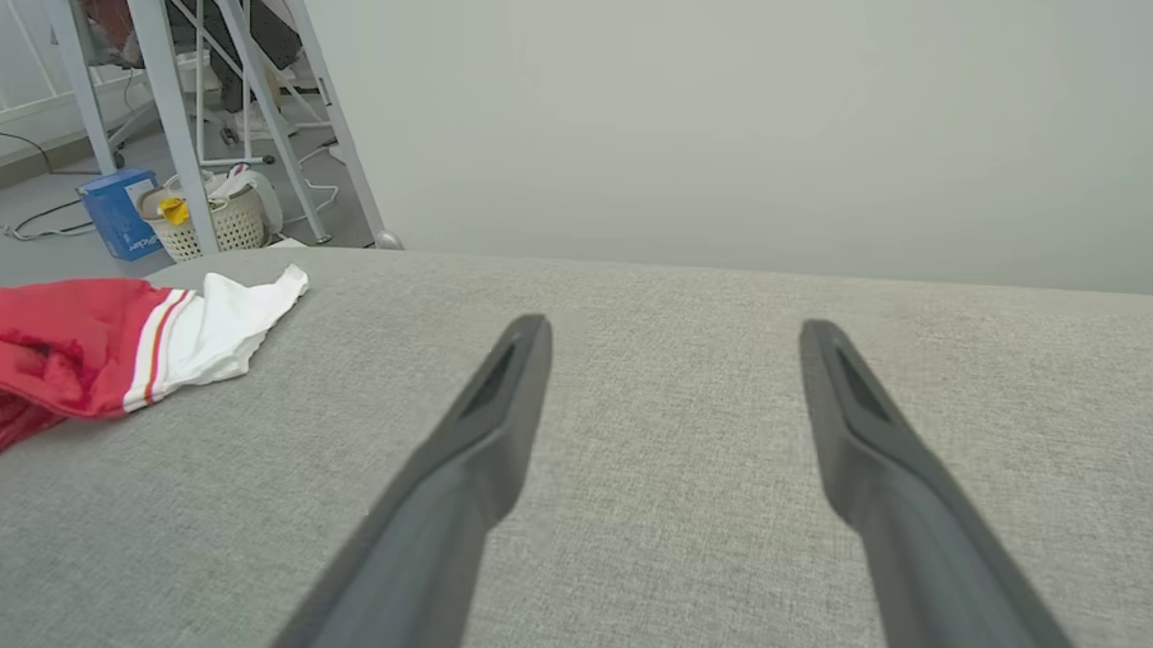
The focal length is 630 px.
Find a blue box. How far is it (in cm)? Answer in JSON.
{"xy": [112, 193], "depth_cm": 135.0}
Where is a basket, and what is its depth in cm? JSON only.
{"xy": [237, 214], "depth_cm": 129.7}
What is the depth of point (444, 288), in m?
0.422
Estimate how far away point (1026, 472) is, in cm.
23.9
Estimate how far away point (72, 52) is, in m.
1.350
